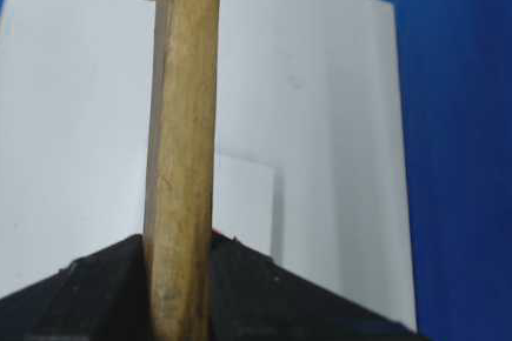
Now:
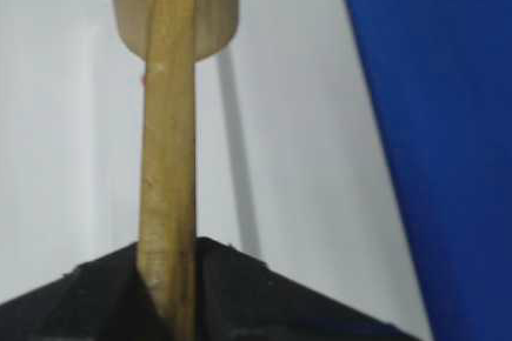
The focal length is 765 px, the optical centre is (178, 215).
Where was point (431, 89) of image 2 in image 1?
[480, 284]
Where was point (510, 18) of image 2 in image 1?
out of view
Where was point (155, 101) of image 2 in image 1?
moved
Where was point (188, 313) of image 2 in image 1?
on the gripper
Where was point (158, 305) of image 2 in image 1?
moved
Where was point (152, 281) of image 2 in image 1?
moved
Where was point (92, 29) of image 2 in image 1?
[147, 134]
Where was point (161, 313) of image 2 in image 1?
moved
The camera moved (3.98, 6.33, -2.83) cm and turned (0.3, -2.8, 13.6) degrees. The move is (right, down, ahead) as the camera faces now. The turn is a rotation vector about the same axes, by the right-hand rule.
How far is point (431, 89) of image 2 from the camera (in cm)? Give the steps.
Match in image 1: (480, 284)
Lens distortion: small
Corrected for the turn = (480, 284) rotated by (-0.3, 2.8, -13.6) degrees = (532, 210)
Shift in y = 210 - 89 = 121 px
Pixels from centre = 210 - 215 = -5 px
Depth = (focal length * move down - pixels from centre * move ahead) / shift = (765 * 6.33 - (-5) * (-2.83)) / 121 = (4842.45 - 14.15) / 121 = 4828.3 / 121 = 39.9 cm
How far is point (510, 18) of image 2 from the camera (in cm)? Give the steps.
Match in image 1: out of view, so can't triangulate
Depth ~ 42.4 cm
